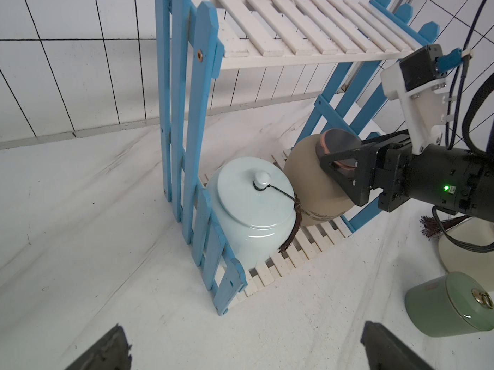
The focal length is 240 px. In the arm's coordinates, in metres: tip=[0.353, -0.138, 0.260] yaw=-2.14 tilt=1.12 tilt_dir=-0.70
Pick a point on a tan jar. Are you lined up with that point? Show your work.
Tan jar: at (305, 177)
Spot straight below the gripper: (185, 367)
Gap right in the image ≈ 0.127 m
Gap up in the image ≈ 0.206 m
Image right, in the arm's axes = (cos(yaw), sin(yaw)) = (cos(-2.14), sin(-2.14)) = (-0.539, -0.842)
Image up, in the arm's axes = (-sin(yaw), cos(yaw)) = (0.842, -0.539)
Move = gap right × image right + gap up × image up = 0.127 × (-0.539, -0.842) + 0.206 × (0.842, -0.539) = (0.105, -0.218) m
Target = tip + move = (0.353, -0.138) + (0.105, -0.218) = (0.458, -0.356) m
Distance to move = √(0.105² + (-0.218)²) = 0.242 m
Lined up (within 0.02 m)? 0.242 ≥ 0.02, so no
